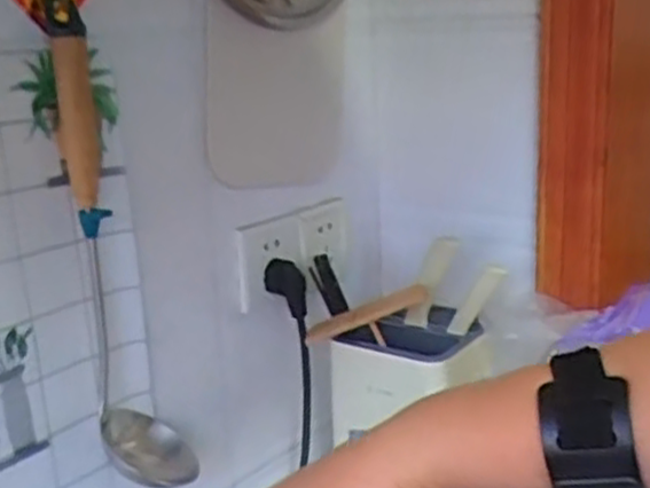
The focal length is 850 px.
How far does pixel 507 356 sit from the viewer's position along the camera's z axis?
0.839 metres

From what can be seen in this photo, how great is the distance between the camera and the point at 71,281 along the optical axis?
0.661m

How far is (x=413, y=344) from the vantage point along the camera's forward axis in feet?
2.774

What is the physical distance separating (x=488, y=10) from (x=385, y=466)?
1.905 ft

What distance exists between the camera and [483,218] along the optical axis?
0.900 meters

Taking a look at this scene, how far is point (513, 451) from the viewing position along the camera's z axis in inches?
13.60

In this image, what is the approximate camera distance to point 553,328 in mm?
795

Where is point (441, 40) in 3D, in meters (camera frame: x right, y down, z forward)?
(0.119, -0.206, 0.860)

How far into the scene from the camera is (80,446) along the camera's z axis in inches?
27.16

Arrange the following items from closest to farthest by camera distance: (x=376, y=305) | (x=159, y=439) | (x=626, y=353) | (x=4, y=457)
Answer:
(x=626, y=353) < (x=4, y=457) < (x=159, y=439) < (x=376, y=305)

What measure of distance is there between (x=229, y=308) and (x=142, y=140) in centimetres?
18.1

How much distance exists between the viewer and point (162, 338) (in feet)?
2.746

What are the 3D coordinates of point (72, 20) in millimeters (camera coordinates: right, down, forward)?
(-185, -164, 626)

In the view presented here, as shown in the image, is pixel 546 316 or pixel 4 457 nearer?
pixel 4 457

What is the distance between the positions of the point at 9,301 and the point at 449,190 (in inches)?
18.30

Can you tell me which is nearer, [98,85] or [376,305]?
[98,85]

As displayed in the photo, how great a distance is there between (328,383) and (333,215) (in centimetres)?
18.1

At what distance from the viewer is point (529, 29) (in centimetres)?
80.7

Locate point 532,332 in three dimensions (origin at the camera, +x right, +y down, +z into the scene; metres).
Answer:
(0.203, 0.087, 0.826)

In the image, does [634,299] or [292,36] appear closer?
[634,299]

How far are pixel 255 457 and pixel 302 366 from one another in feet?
0.392

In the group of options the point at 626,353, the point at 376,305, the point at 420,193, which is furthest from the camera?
the point at 420,193

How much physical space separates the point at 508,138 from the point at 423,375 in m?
0.247
